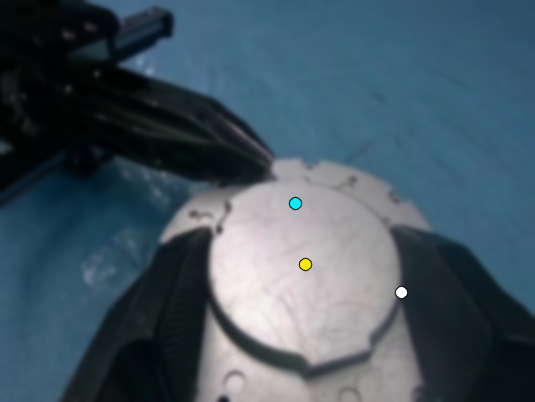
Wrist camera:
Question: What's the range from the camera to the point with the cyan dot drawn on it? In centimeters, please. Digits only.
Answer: 10.8

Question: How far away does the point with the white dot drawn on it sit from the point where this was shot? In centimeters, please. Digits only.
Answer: 9.0

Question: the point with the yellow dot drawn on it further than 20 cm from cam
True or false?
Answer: false

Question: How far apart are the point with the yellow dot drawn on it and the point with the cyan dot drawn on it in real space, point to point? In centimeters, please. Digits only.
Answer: 2.2

